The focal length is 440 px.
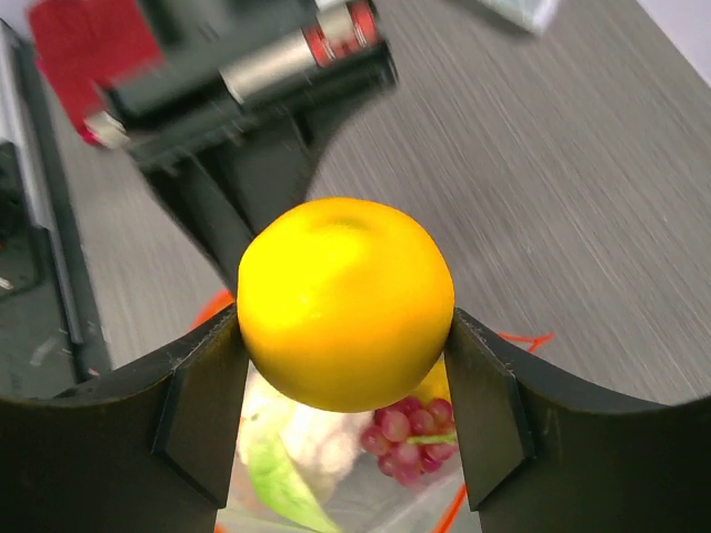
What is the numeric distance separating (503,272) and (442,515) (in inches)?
9.08

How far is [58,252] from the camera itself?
496 millimetres

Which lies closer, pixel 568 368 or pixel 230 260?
pixel 230 260

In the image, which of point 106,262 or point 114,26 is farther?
point 114,26

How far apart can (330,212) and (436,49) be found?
1.545 feet

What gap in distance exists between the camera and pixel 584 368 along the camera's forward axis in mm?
401

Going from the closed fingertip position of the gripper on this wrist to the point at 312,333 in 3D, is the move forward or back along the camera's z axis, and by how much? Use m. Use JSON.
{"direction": "back", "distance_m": 0.040}

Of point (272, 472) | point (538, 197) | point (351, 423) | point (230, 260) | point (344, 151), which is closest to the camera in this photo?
point (230, 260)

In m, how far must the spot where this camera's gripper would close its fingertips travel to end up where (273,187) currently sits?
0.063

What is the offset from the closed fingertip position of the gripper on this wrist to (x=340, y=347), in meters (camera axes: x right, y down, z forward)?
(-0.001, 0.002, -0.040)

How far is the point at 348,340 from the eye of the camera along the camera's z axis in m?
0.110

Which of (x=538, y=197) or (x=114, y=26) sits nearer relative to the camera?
(x=538, y=197)

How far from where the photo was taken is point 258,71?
0.133 metres

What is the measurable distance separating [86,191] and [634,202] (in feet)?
1.987

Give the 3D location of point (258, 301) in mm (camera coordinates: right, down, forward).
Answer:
(-26, 9, 115)

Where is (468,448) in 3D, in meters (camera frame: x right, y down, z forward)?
(0.030, 0.050, 0.118)

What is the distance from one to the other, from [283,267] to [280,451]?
0.180 meters

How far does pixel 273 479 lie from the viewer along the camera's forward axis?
0.248m

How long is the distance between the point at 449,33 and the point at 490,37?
0.158 feet

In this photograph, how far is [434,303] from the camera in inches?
4.74

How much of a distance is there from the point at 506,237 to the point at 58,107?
568 mm

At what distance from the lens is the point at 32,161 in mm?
529

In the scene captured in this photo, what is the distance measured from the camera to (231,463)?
120 mm

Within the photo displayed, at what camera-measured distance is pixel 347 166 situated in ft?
1.581

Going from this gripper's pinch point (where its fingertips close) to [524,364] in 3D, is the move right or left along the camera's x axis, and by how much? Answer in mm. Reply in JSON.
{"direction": "right", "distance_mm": 39}

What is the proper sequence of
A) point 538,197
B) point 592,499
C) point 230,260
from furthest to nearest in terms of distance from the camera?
point 538,197, point 230,260, point 592,499

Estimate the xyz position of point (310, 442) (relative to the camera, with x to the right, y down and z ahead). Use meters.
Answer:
(-0.028, 0.105, 0.258)
